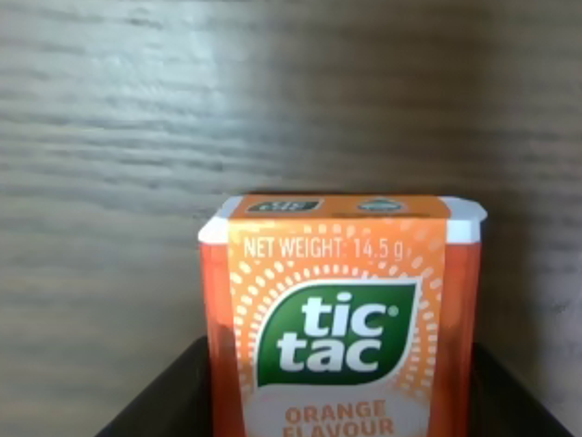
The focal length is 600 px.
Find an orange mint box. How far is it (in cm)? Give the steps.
Location: (338, 274)
Edges: (210, 342), (471, 342)
Apparent size = 471 − 210 = 261 px
Actual size ≈ 3.4 cm
Distance from the camera = focal length × actual size / apparent size = 600 × 3.4 / 261 = 7.8 cm
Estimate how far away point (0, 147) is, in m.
0.098
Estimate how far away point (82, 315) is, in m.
0.102
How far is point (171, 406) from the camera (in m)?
0.076
